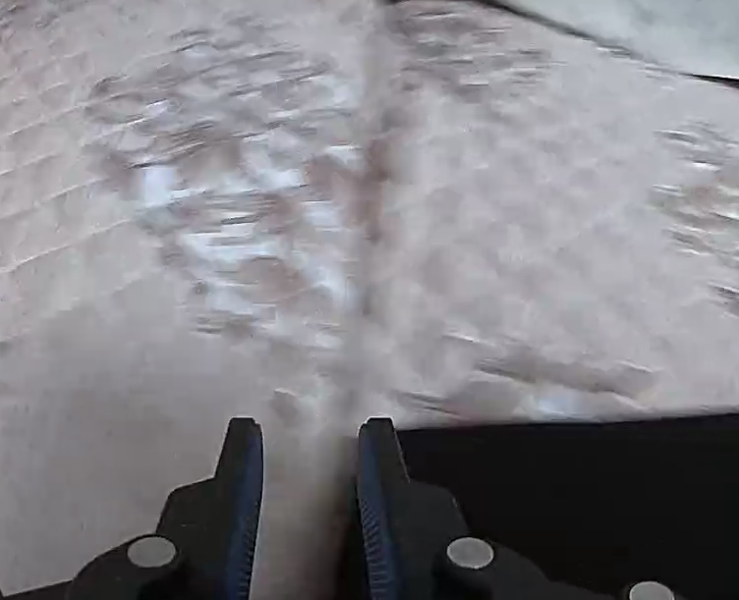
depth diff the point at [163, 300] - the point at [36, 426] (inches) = 2
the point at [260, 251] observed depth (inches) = 9
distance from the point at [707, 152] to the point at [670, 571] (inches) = 12
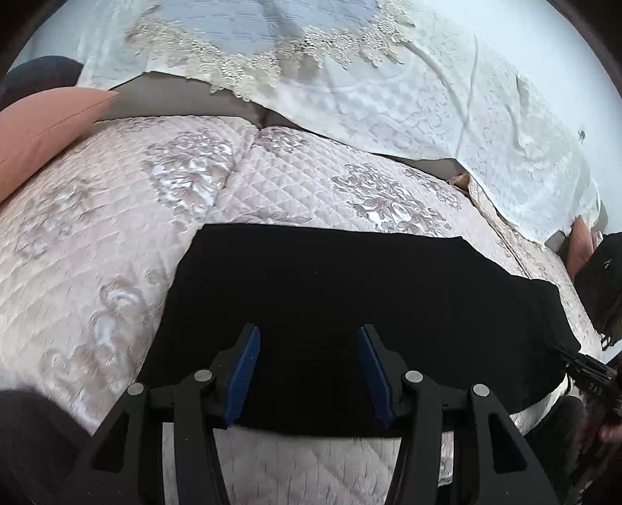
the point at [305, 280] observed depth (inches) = 7
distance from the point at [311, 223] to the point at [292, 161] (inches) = 7
